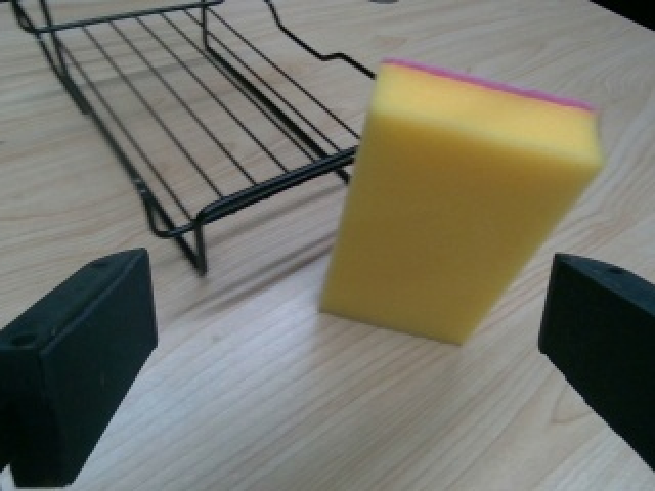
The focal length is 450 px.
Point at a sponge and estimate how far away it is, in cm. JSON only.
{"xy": [479, 162], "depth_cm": 13.1}
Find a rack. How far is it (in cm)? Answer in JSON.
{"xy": [217, 127], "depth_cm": 28.5}
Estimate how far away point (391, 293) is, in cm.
18.7
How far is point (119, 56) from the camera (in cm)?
32.4
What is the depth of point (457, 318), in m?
0.189
